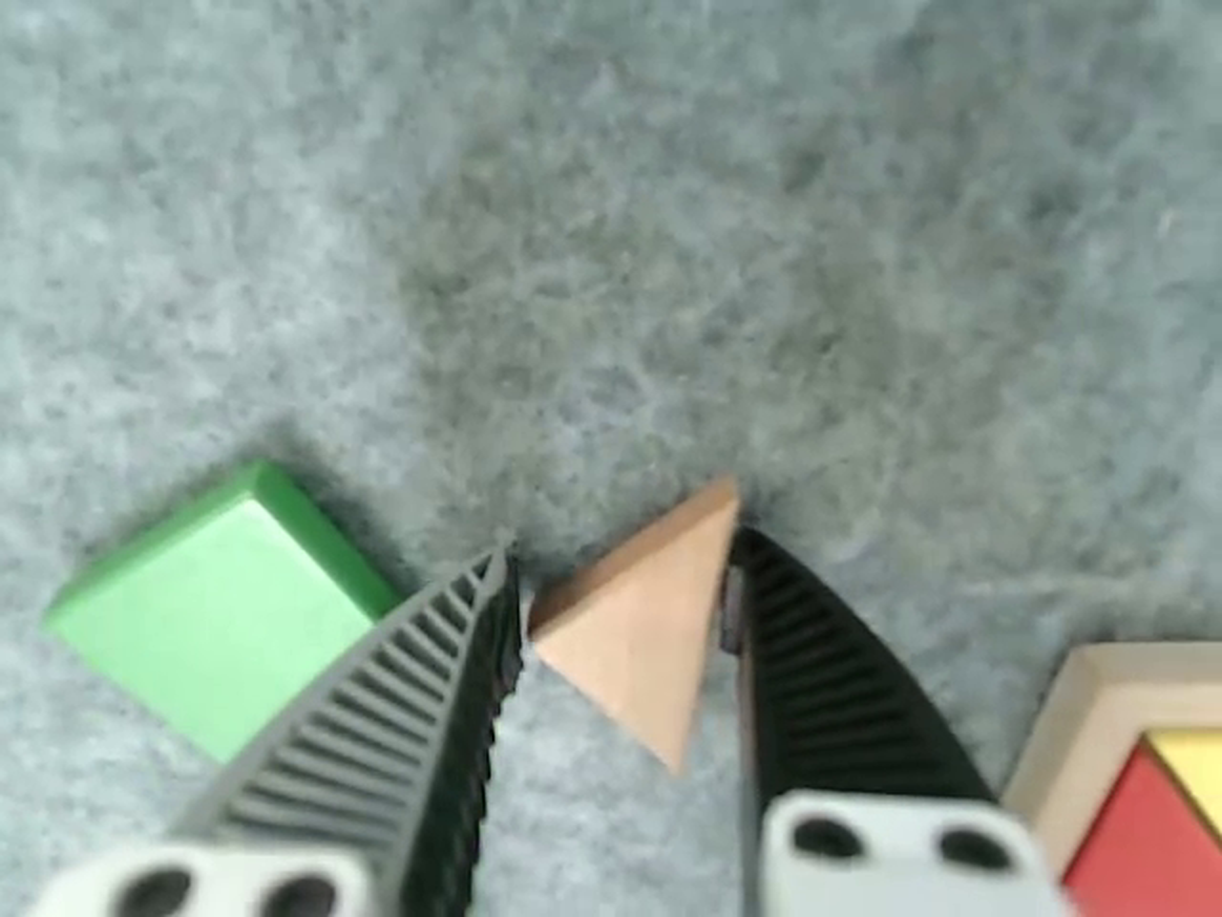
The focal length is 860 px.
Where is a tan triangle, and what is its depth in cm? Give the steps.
Location: (625, 625)
Edge pixels: (550, 591), (708, 626)
Span in pixels = √((708 - 550)² + (626 - 591)²) = 162 px
Physical span ≈ 2.2 cm
Distance from the camera = focal length · physical span / span in pixels = 860 · 2.2 / 162 = 11.7 cm
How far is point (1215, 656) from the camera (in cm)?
13.1
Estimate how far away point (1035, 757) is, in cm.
13.9
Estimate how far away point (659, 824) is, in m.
0.150
